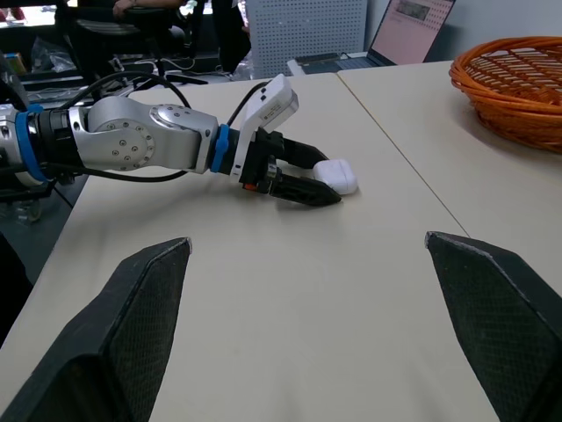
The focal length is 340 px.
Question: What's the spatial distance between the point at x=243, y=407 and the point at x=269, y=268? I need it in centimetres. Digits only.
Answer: 12.3

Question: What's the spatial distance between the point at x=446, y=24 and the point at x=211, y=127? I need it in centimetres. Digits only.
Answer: 92.9

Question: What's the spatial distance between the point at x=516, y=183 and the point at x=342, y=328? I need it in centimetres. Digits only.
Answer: 28.1

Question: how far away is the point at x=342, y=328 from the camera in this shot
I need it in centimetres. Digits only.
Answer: 26.8

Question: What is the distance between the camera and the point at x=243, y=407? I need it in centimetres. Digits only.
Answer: 22.7

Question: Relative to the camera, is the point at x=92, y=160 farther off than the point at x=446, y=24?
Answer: no

